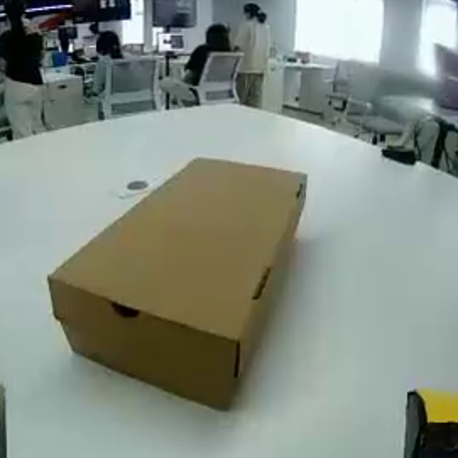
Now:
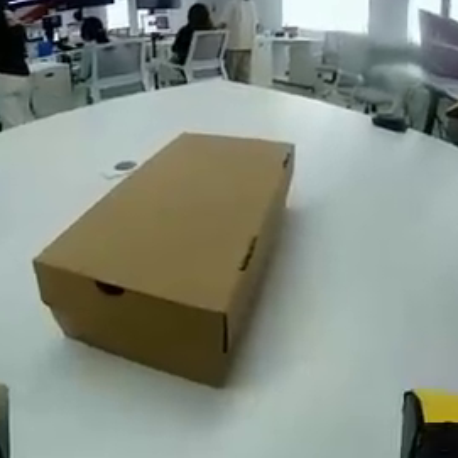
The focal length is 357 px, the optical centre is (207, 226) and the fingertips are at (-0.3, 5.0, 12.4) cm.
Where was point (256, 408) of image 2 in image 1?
[261, 432]
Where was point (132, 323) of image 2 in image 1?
[145, 345]
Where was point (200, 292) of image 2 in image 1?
[214, 318]
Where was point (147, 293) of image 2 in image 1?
[162, 316]
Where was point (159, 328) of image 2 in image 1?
[172, 351]
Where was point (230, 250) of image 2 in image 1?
[243, 279]
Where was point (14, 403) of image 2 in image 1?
[11, 404]
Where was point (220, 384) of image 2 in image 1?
[226, 407]
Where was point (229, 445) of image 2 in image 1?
out of view
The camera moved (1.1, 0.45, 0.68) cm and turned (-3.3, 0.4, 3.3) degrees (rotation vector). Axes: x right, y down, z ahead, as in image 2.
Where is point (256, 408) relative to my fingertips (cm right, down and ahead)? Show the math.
Same point in image 1: (261, 432)
Lens distortion: too large to triangulate
Depth ≈ 24.0 cm
Right of the camera ≈ 3.6 cm
Down from the camera ≈ 13.5 cm
From the fingertips = (right, down, depth) - fingertips = (3.6, 13.5, 24.0) - (-0.3, 5.0, 12.4) = (3.9, 8.5, 11.6) cm
Would the fingertips close on that exact spot? no
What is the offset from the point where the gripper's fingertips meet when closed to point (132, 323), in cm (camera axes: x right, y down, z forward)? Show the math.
Same point in image 1: (145, 345)
Lens distortion: small
Without the rotation = (145, 345) rotated by (3.3, -0.4, -3.3) degrees = (150, 326)
Parallax in x = 150 - 132 = 18 px
Pixels from centre = 150 - 207 = -57 px
Depth = (focal length * move right - pixels from centre * move ahead) / parallax = (357 * 1.1 - (-57) * 0.68) / 18 = (392.7 - (-38.76)) / 18 = 431.46 / 18 = 24.0 cm
Right of the camera ≈ -5.2 cm
Down from the camera ≈ 6.8 cm
From the fingertips = (right, down, depth) - fingertips = (-5.2, 6.8, 24.0) - (-0.3, 5.0, 12.4) = (-4.9, 1.8, 11.6) cm
Would the fingertips close on that exact spot? no
